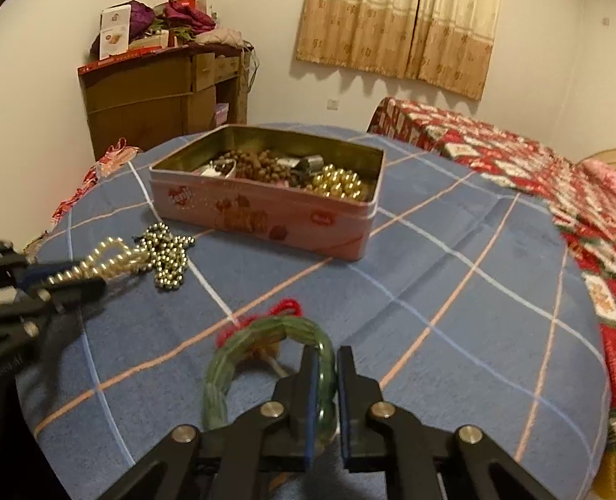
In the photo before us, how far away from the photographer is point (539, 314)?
0.18 metres

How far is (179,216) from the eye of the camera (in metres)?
0.24

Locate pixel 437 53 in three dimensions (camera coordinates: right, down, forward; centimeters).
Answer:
(95.0, -156.1, 164.4)

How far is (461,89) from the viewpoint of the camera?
1.83m

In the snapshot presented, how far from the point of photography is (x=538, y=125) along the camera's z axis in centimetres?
188.3

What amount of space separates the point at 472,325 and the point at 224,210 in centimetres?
20.8

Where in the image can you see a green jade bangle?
(240, 351)

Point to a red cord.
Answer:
(282, 307)

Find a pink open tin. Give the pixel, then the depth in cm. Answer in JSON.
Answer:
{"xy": [263, 212], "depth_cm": 21.4}

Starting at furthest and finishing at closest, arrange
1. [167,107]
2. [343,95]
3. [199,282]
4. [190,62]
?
[343,95] > [167,107] > [190,62] > [199,282]

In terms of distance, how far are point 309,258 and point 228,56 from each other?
168.0cm

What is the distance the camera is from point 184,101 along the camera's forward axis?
3.277ft

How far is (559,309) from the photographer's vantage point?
0.589ft

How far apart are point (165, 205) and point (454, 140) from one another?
2.329 feet

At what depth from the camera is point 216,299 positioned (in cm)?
17.7

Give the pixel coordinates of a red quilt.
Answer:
(612, 226)

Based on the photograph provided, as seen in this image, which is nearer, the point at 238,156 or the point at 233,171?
the point at 233,171

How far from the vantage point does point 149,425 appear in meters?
0.10

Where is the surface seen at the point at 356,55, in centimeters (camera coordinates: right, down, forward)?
(33.2, -148.0, 176.2)

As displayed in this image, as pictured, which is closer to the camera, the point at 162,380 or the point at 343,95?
the point at 162,380
